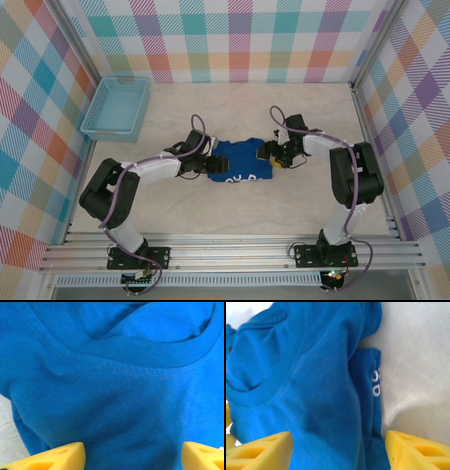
lateral correction for the ribbed collar at (167, 356):
right
axial distance tip to the ribbed collar at (167, 356) (cm):
4
